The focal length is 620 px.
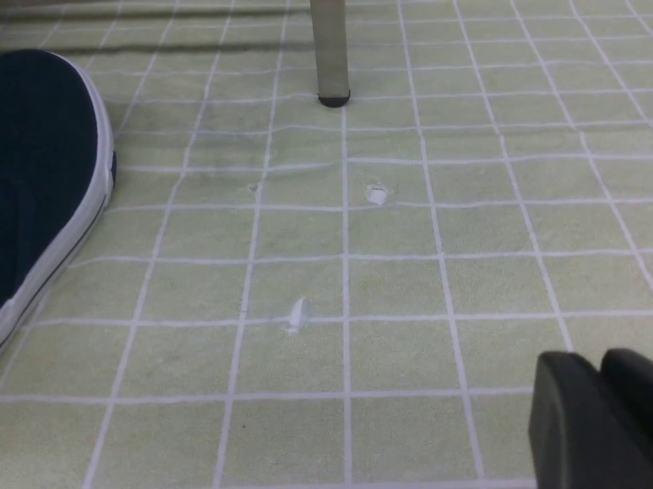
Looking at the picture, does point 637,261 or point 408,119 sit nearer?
point 637,261

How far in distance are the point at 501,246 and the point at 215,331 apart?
13.6cm

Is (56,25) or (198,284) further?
(56,25)

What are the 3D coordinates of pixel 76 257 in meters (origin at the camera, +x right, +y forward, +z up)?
(-0.121, 0.300, -0.006)

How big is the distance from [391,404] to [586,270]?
110 millimetres

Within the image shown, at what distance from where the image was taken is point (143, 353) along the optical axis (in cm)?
25.5

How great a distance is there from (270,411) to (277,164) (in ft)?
0.508

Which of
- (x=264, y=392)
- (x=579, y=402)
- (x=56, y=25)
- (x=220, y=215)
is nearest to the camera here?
(x=579, y=402)

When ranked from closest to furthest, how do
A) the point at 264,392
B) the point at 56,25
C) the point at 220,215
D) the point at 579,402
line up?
1. the point at 579,402
2. the point at 264,392
3. the point at 220,215
4. the point at 56,25

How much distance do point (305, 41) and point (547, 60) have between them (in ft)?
0.549

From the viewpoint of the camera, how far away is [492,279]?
0.893 feet

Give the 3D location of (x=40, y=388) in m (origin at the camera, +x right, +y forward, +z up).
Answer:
(-0.114, 0.247, -0.057)

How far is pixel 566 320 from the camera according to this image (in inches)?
9.96

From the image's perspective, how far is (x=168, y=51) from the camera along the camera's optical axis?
45.0 centimetres

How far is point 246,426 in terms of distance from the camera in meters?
0.228

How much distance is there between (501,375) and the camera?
0.774ft

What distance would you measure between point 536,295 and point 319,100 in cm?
19.2

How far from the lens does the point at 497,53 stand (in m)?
0.415

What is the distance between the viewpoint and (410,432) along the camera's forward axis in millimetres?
222

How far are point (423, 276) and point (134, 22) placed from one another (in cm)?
34.8

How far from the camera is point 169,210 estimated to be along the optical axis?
0.321 meters

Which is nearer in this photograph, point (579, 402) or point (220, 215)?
point (579, 402)

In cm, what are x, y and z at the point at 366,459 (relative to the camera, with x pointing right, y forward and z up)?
(1.4, 21.6, -7.5)
